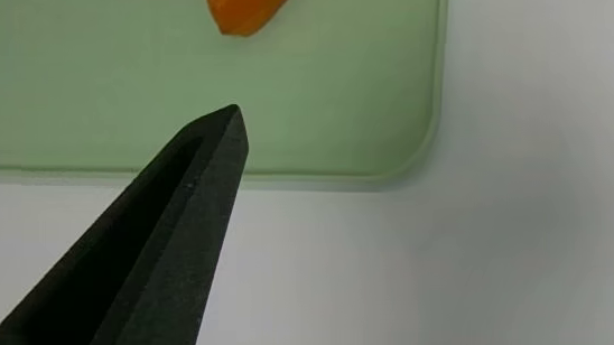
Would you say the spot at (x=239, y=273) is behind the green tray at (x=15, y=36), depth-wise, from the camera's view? no
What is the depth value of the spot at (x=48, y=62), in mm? 475 mm
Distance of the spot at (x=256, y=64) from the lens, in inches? 16.2 in
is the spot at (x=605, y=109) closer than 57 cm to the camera yes
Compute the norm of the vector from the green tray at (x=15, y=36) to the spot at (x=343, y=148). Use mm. 235 mm
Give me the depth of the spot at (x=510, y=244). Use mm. 334 mm
